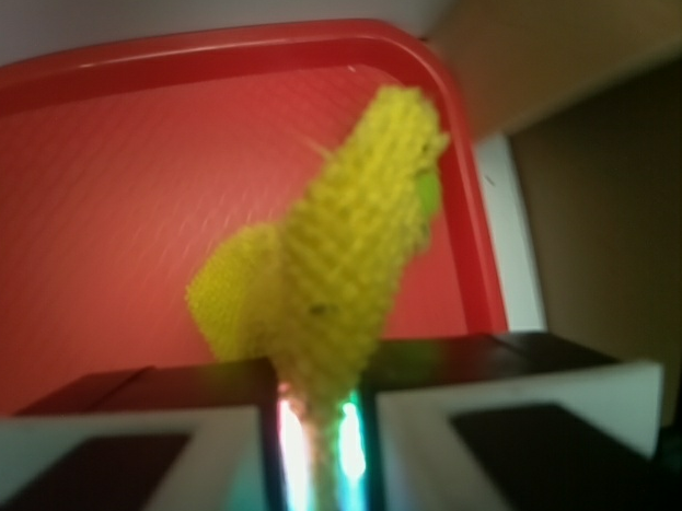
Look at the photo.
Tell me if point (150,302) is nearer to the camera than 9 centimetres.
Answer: no
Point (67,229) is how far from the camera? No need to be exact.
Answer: 17 centimetres
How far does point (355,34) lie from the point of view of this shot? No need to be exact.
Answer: 19 centimetres
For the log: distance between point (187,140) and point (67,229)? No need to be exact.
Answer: 8 centimetres
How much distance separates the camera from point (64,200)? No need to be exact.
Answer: 17 centimetres
